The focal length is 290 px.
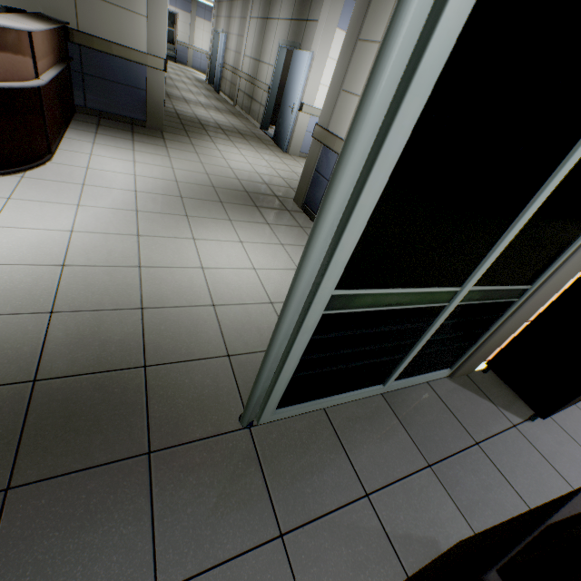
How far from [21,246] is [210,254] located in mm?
1391

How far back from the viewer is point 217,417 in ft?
5.26

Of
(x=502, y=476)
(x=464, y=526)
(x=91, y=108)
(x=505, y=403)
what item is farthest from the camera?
(x=91, y=108)

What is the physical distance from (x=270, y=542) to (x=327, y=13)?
26.5 ft

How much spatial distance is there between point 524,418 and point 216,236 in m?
3.22

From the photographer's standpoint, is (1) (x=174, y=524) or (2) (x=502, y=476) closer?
(1) (x=174, y=524)

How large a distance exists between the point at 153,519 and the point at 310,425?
880 millimetres

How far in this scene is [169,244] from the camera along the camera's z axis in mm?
2748

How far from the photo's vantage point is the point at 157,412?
1528 millimetres

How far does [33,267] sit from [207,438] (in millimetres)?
1751

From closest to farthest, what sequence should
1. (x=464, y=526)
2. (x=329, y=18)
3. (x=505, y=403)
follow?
(x=464, y=526), (x=505, y=403), (x=329, y=18)

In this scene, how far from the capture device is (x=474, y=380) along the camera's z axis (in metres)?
2.51

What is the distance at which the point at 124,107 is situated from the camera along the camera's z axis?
519cm

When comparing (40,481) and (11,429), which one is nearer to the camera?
(40,481)

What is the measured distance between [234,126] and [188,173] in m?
4.74

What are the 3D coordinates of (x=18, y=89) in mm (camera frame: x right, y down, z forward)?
(-2537, -1876, 2711)

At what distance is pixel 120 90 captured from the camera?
5.02 metres

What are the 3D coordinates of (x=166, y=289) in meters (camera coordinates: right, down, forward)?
(-0.97, -0.01, 2.27)

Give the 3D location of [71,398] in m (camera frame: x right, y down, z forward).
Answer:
(-1.10, 0.54, 1.46)

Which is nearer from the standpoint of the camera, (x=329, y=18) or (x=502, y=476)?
(x=502, y=476)

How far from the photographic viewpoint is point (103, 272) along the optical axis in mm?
2203

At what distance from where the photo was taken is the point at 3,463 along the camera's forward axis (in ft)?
3.91

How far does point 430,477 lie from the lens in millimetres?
1696
